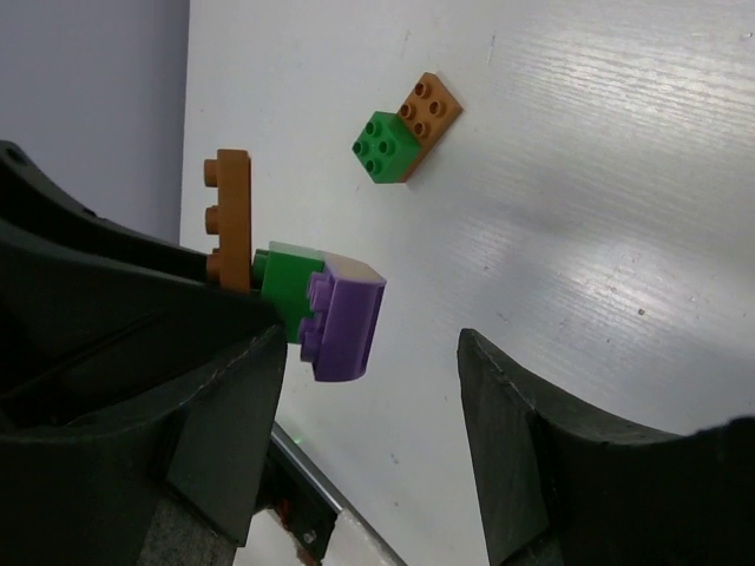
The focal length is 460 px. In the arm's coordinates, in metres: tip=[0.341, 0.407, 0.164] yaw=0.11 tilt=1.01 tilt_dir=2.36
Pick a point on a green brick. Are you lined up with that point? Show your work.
Green brick: at (283, 289)
Where the gripper would land if lowered straight down: (370, 337)
Error right in the picture ≈ -0.026 m
Error up in the picture ≈ 0.014 m
Picture right, in the arm's axes = (cos(yaw), sin(yaw)) = (cos(0.11), sin(0.11)) = (0.994, 0.110)
Picture up, in the arm's axes = (-sin(yaw), cos(yaw)) = (-0.110, 0.994)
Move = error right × picture right + error up × picture up = -0.026 × (0.994, 0.110) + 0.014 × (-0.110, 0.994) = (-0.027, 0.011) m
Goal = tip + move = (0.341, 0.407) + (-0.027, 0.011) = (0.314, 0.418) m
Length of the move = √((-0.027)² + 0.011²) = 0.029 m
Lined up (within 0.02 m)? 0.029 ≥ 0.02, so no
